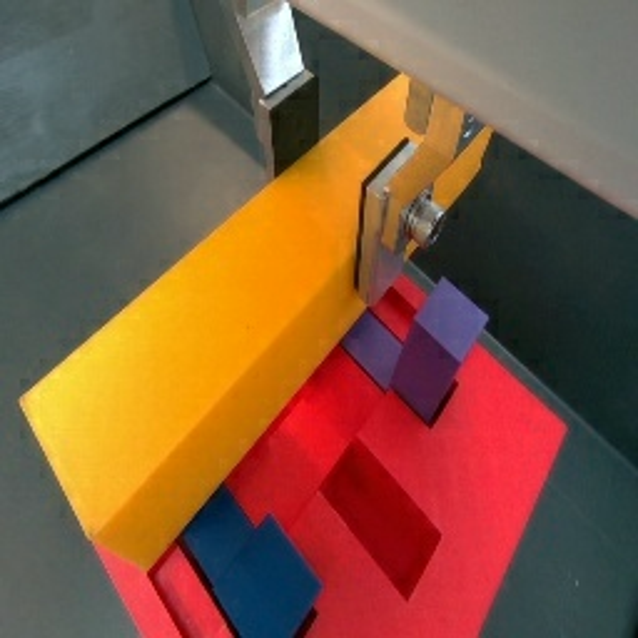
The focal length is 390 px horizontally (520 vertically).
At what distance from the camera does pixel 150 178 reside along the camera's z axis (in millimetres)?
392

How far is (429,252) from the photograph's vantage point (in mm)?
346

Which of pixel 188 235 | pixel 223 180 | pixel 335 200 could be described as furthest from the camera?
pixel 223 180

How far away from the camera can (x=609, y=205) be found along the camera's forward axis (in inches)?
9.44

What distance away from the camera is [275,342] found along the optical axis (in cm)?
10.9

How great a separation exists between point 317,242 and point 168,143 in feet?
1.162

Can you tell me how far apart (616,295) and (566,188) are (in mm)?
64

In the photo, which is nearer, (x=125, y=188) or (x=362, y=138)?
(x=362, y=138)

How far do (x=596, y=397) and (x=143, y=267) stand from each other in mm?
379

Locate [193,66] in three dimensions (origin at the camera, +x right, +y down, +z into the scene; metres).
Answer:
(-0.138, -0.221, 0.450)

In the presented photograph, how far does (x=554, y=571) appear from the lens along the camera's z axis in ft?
0.852

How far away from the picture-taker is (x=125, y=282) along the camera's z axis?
13.24 inches

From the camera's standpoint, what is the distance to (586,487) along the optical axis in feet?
0.936

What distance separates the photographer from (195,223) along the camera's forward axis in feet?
1.215

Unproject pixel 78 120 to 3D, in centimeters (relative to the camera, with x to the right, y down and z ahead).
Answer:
(-23.7, -15.1, 39.1)

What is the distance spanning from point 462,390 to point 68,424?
0.222m

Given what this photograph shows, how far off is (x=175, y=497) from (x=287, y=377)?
0.043 m

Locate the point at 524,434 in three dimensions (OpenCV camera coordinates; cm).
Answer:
(13.2, 5.4, 23.9)

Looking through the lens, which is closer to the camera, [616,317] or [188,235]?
[616,317]

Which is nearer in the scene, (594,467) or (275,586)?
(275,586)

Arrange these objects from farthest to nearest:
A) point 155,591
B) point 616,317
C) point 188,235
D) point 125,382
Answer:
point 188,235
point 616,317
point 155,591
point 125,382

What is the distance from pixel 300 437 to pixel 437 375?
8.7cm

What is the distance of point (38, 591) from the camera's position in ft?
0.769
